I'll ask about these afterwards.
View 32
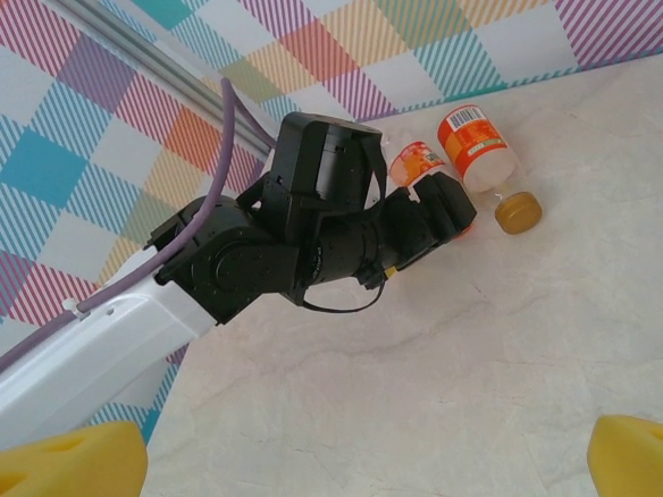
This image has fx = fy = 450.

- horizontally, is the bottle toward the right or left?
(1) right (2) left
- (1)
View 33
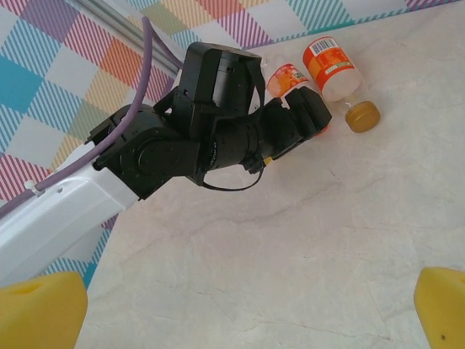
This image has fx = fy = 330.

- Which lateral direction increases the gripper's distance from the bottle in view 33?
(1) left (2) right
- (1)
